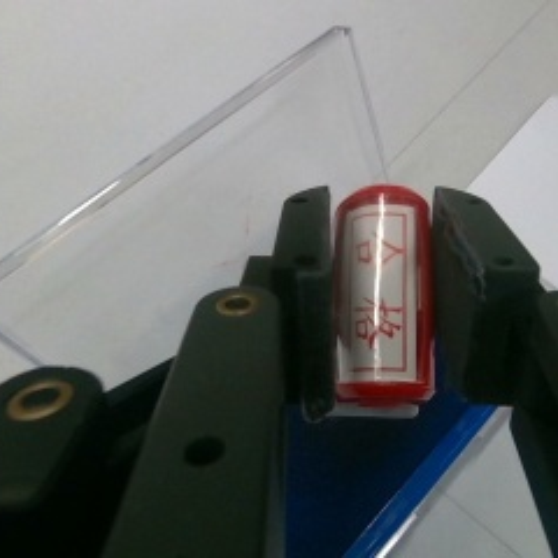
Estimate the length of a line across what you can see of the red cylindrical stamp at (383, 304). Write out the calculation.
Real size ≈ 4.7 cm
Endpoints: (381, 184), (386, 405)
Size in the image = √((386 - 381)² + (405 - 184)²) = 221 px
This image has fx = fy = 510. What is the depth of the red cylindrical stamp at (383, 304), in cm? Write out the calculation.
Distance from the camera = focal length × real size / size in the image = 510 × 4.7 / 221 = 10.8 cm
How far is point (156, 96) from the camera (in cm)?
27.2
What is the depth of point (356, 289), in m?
0.104
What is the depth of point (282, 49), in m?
0.289
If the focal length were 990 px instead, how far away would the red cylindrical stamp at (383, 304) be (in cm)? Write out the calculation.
Distance from the camera = focal length × real size / size in the image = 990 × 4.7 / 221 = 21.1 cm
